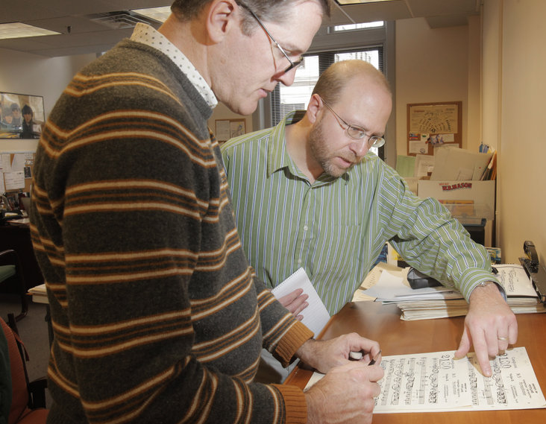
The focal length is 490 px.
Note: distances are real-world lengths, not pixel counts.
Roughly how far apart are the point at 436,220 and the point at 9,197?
6038 millimetres

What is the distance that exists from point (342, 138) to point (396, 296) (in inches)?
19.8

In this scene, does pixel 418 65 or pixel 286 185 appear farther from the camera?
pixel 418 65

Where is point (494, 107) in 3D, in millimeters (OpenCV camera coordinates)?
(1482, -700, 3266)

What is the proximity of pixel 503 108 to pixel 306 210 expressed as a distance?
166 centimetres

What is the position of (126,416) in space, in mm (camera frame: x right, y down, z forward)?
(-164, 229, 546)

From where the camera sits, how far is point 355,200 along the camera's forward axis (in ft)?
5.24

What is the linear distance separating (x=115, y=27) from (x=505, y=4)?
166 inches

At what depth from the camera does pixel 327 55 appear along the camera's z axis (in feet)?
23.4

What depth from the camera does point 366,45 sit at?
6.90 metres

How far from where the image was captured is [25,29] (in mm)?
5558

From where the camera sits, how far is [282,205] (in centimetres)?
158

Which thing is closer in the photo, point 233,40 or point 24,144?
point 233,40

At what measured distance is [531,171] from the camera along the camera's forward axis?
168cm

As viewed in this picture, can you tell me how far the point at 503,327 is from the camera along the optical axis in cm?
105

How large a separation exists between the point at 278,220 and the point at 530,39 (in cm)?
108

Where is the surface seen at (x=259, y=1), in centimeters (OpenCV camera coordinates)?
(-2, -31, 72)

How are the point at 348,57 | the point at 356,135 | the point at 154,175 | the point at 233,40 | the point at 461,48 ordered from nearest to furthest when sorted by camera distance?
the point at 154,175
the point at 233,40
the point at 356,135
the point at 461,48
the point at 348,57

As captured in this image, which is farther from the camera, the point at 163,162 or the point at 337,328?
the point at 337,328

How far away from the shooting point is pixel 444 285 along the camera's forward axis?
1448 millimetres

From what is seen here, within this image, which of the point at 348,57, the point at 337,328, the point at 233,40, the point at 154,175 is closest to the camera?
the point at 154,175

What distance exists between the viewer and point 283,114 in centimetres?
750

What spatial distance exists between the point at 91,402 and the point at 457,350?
79 cm
